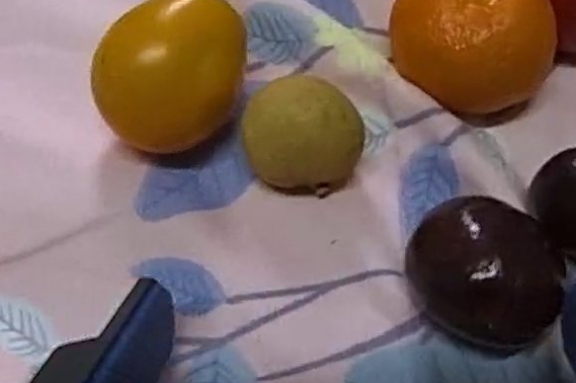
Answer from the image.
<question>If the yellow-orange egg-shaped tomato at (167, 70) were turned to face the small tan round fruit at (305, 130), would it be facing to the right or left in the photo?</question>
<answer>right</answer>
<question>Sorting by position in the frame with the highest in the image listed first, which of the yellow-orange egg-shaped tomato at (167, 70) or the small tan round fruit at (305, 130) comes first?</question>
<answer>the yellow-orange egg-shaped tomato</answer>
<question>Keeping the yellow-orange egg-shaped tomato at (167, 70) visible while masking the small tan round fruit at (305, 130), from which side of the image should a card slide in: left or right?</question>
<answer>right</answer>
<question>Which side of the image centre has room free of the bright orange mandarin at (471, 28), left or right?</question>
<answer>left</answer>
